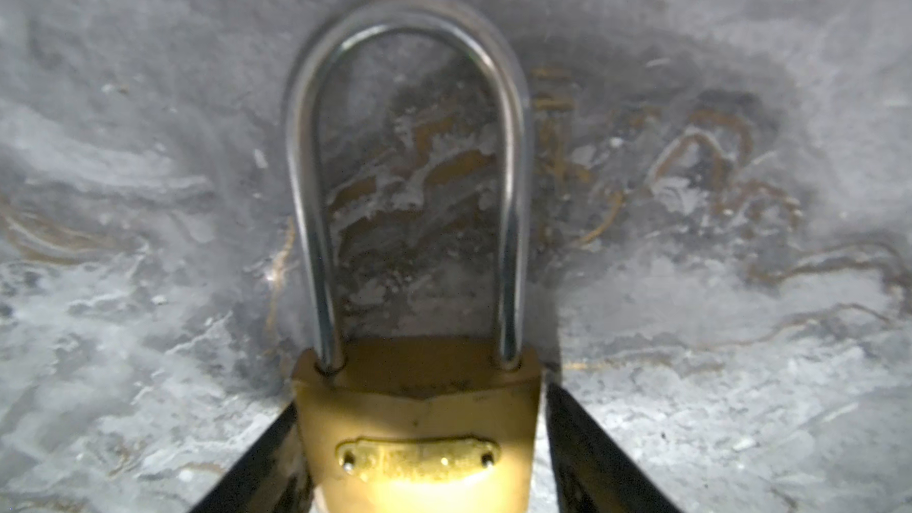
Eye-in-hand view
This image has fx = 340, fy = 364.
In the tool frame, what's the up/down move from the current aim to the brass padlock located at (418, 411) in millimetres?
up by 20 millimetres
